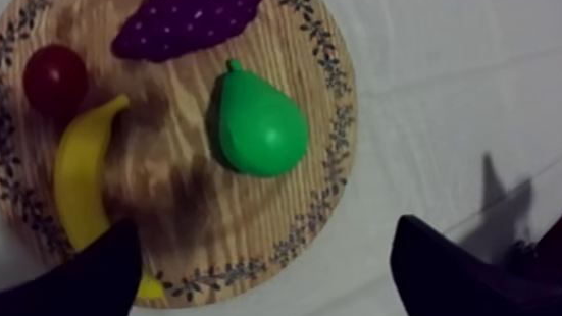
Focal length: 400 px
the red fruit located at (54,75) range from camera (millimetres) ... 243
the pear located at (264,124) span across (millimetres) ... 74
